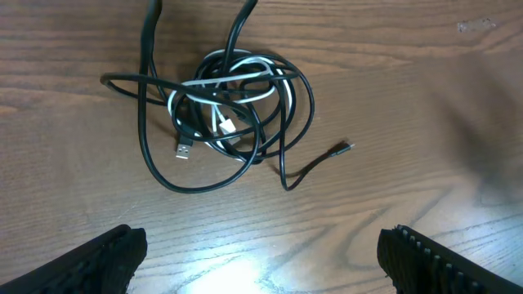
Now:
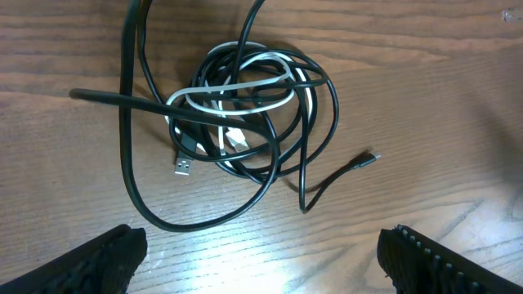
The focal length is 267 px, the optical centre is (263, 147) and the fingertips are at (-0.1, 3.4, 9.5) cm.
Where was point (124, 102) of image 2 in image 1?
[142, 78]
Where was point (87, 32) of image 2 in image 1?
[106, 42]
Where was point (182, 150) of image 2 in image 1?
[182, 134]
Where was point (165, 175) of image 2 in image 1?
[168, 159]
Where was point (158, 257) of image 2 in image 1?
[160, 231]
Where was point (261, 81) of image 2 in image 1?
[246, 74]
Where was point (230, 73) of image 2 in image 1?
[221, 74]
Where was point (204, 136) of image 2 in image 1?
[201, 124]
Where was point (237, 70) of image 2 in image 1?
[227, 71]
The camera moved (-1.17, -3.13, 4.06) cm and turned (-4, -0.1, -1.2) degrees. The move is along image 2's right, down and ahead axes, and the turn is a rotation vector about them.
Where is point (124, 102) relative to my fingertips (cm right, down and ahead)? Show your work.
Same point in image 1: (142, 78)
Lens distortion: small
With the camera's turn undone = (142, 78) rotated by (4, 0.1, 1.2) degrees = (142, 55)
Disparity in y = 55 − 102 = -47 px
Pixels from centre = 55 − 147 = -92 px
Depth = (focal length × move down − pixels from centre × move ahead) / disparity = (267 × (-3.13) − (-92) × 4.06) / (-47) = (-835.71 − (-373.52)) / (-47) = -462.19 / (-47) = 9.8 cm
Right of the camera = (x − centre x) × depth / focal length = (124 − 263) × 9.8 / 267 = -5.1 cm
Down from the camera = (y − centre y) × depth / focal length = (102 − 147) × 9.8 / 267 = -1.7 cm
Offset = (right, down, depth) − fingertips = (-5.1, -1.7, 9.8) − (-0.1, 3.4, 9.5) = (-5.0, -5.1, 0.3) cm
Between the fingers? no
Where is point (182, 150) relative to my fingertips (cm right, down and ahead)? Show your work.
Same point in image 1: (182, 134)
Lens distortion: small
With the camera's turn undone = (182, 134) rotated by (4, 0.1, 1.2) degrees = (183, 114)
Disparity in y = 114 − 150 = -36 px
Pixels from centre = 114 − 147 = -33 px
Depth = (focal length × move down − pixels from centre × move ahead) / disparity = (267 × (-3.13) − (-33) × 4.06) / (-36) = (-835.71 − (-133.98)) / (-36) = -701.73 / (-36) = 19.5 cm
Right of the camera = (x − centre x) × depth / focal length = (182 − 263) × 19.5 / 267 = -5.9 cm
Down from the camera = (y − centre y) × depth / focal length = (150 − 147) × 19.5 / 267 = 0.2 cm
Offset = (right, down, depth) − fingertips = (-5.9, 0.2, 19.5) − (-0.1, 3.4, 9.5) = (-5.8, -3.2, 10.0) cm
Between the fingers? no
